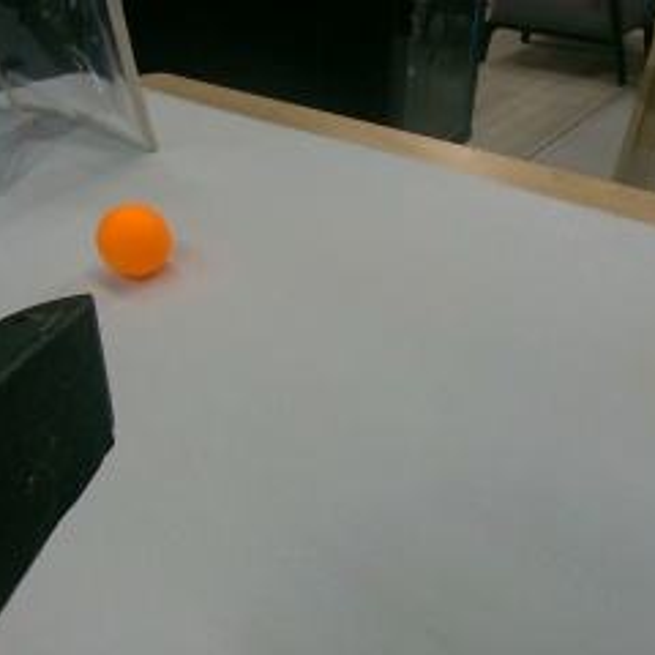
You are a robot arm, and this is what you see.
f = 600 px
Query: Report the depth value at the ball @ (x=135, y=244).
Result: The depth is 32.0 cm.
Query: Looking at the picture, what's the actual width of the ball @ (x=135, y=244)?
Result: About 3.9 cm, judging by the image.
